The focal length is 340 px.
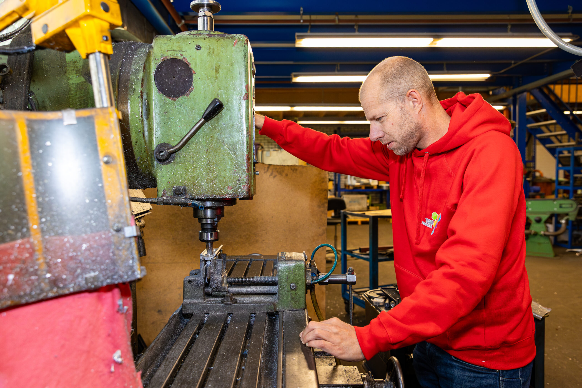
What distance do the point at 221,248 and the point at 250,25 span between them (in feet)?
9.76

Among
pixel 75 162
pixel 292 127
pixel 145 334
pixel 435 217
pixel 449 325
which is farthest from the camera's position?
pixel 145 334

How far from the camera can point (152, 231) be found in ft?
6.62

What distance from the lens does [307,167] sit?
82.1 inches

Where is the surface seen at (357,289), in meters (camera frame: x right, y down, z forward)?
(0.52, 0.75, 2.63)

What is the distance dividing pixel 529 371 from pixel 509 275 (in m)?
0.30

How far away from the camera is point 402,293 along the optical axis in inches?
44.5

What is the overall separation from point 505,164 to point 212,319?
0.83 m

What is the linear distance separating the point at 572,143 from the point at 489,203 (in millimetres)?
5562

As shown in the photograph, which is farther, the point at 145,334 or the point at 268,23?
the point at 268,23

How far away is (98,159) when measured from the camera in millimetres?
456

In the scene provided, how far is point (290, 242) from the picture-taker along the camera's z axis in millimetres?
2115

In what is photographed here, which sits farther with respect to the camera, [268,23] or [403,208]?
[268,23]

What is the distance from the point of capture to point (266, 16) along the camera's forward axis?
3141 millimetres

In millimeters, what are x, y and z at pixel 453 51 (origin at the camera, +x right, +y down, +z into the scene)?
(1923, -1686, 3986)

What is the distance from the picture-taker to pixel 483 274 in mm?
740

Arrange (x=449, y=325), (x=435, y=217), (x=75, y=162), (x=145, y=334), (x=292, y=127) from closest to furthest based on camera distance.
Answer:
(x=75, y=162)
(x=449, y=325)
(x=435, y=217)
(x=292, y=127)
(x=145, y=334)

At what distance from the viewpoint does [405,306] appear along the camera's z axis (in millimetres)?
749

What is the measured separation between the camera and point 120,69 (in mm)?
781

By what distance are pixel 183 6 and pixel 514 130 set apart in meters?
4.63

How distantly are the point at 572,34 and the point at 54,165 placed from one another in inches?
144

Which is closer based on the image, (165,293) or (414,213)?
(414,213)

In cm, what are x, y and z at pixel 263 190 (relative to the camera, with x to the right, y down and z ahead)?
(-17, -2, 209)
